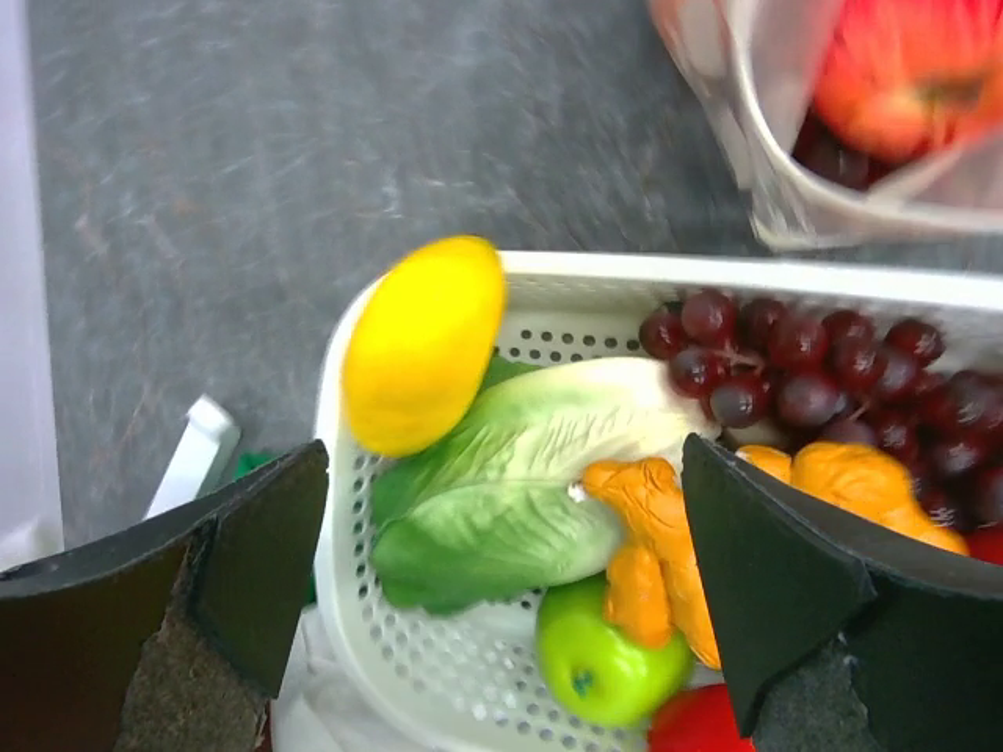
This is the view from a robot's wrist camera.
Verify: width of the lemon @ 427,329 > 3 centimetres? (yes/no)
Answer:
Yes
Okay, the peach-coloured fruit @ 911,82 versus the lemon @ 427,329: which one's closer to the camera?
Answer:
The peach-coloured fruit
